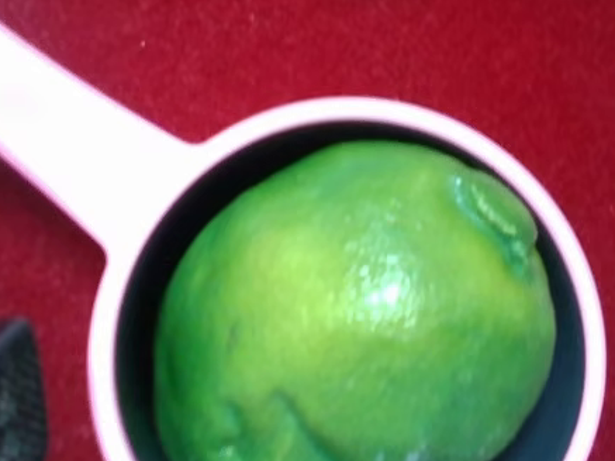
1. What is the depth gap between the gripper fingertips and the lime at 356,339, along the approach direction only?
0.5in
